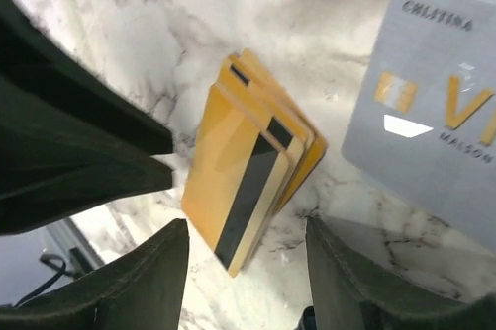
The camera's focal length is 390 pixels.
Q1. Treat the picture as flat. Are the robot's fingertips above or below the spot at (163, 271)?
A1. In the picture, the robot's fingertips are above the spot at (163, 271).

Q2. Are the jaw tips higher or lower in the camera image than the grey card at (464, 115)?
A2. The jaw tips are lower in the camera image.

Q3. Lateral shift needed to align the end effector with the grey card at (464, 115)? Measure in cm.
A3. About 6 cm to the right.

